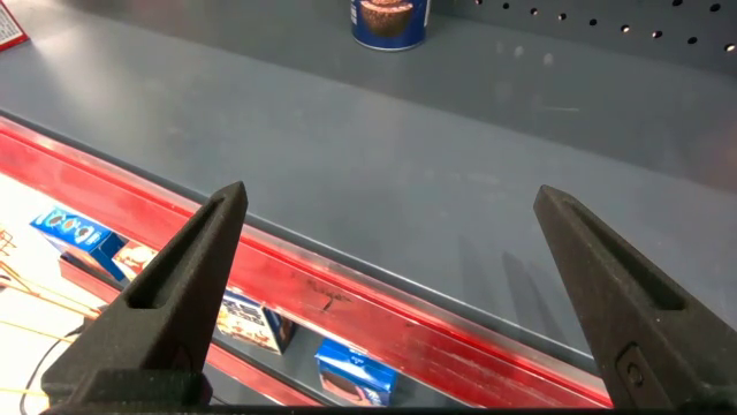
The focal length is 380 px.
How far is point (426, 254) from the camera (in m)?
0.18
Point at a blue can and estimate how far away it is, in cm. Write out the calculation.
Location: (389, 21)
Endpoints: (352, 25), (425, 25)
Span in the image = 425 - 352 = 73 px
Physical span ≈ 5.5 cm
Depth = focal length × physical span / span in the image = 380 × 5.5 / 73 = 28.6 cm
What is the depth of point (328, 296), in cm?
17.9
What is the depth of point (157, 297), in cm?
8.1
